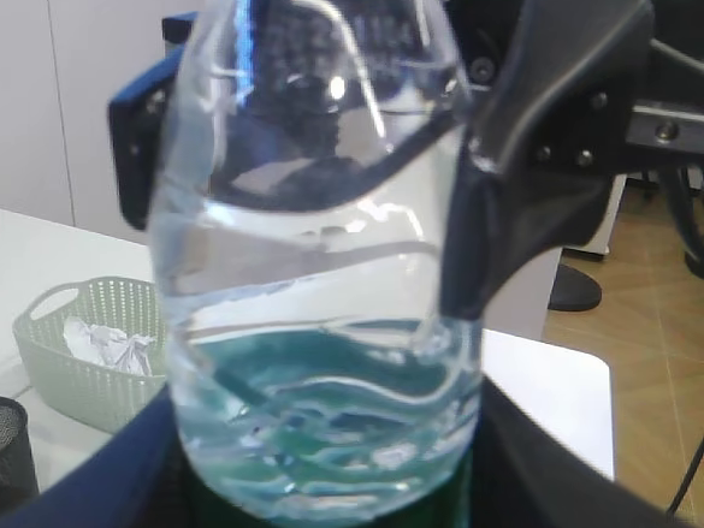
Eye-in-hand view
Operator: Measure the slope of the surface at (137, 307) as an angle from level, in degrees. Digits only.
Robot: 55
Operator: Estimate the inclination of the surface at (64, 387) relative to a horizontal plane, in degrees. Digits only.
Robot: 81
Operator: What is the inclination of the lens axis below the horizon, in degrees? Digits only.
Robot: 26
